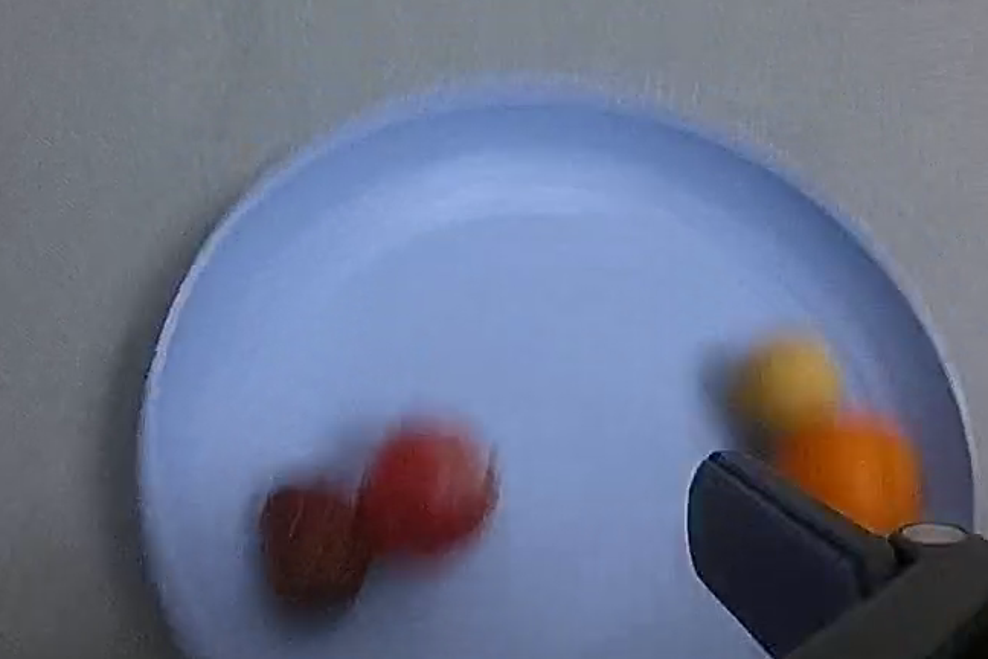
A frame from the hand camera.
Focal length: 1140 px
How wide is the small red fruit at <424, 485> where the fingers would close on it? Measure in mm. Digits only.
29
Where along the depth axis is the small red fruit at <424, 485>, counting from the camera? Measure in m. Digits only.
0.23
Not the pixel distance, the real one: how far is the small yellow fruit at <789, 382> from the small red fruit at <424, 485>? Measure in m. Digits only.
0.09
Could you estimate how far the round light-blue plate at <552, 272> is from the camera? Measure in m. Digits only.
0.29
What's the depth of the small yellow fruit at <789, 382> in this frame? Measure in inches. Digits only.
10
